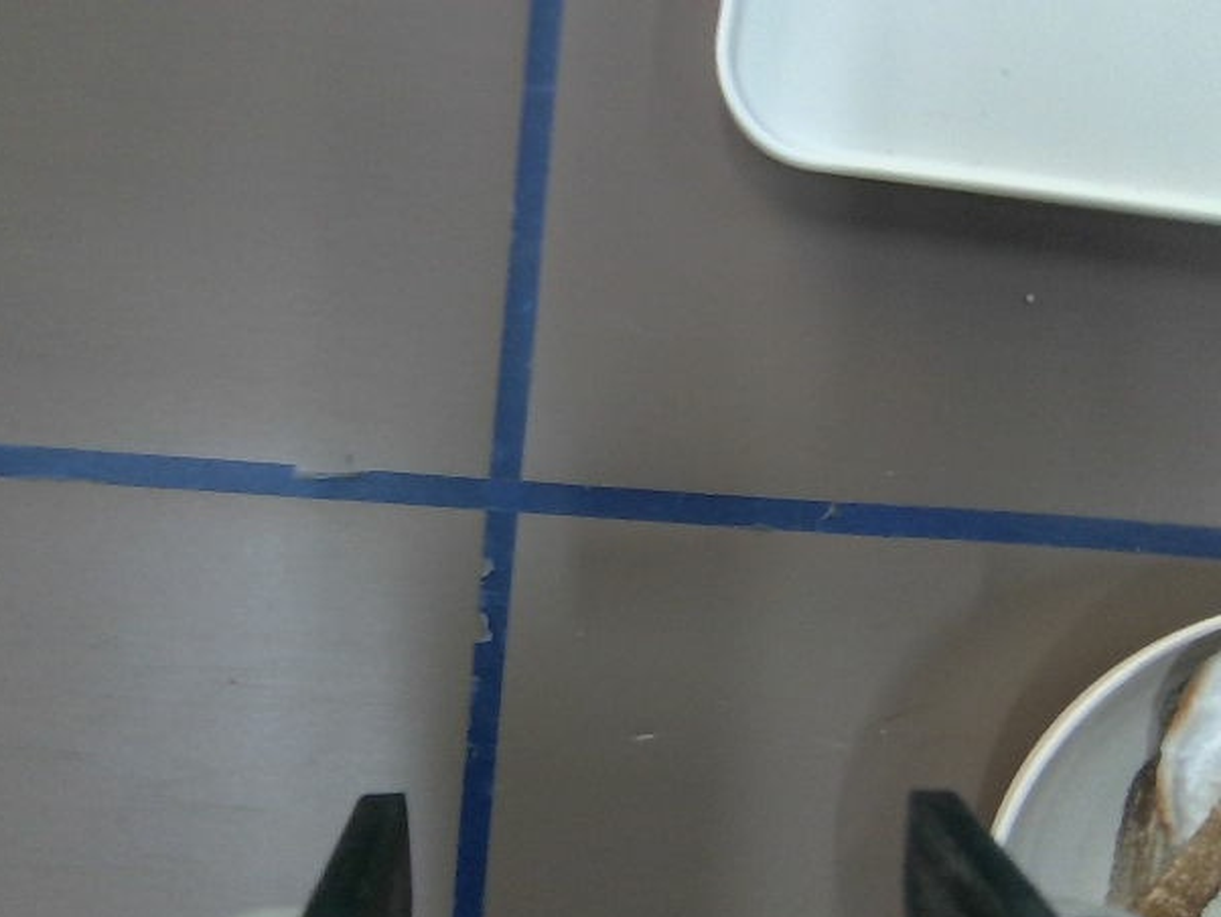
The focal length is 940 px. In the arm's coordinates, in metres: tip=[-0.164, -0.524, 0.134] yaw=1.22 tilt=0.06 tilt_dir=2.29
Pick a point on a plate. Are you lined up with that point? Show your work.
Plate: pixel (1084, 102)
Going straight down, the gripper lands at: (609, 648)
Error right in the picture ≈ 0.142 m
Error up in the picture ≈ 0.161 m
Picture right, in the arm's axes = (cos(yaw), sin(yaw)) = (cos(1.22), sin(1.22)) = (0.344, 0.939)
Picture up, in the arm's axes = (-sin(yaw), cos(yaw)) = (-0.939, 0.344)
Move = error right · picture right + error up · picture up = 0.142 · (0.344, 0.939) + 0.161 · (-0.939, 0.344) = (-0.102, 0.189) m
Target = tip + move = (-0.164, -0.524) + (-0.102, 0.189) = (-0.266, -0.335) m
Distance to move = √((-0.102)² + 0.189²) = 0.215 m
Lined up (within 0.02 m)? 0.215 ≥ 0.02, so no
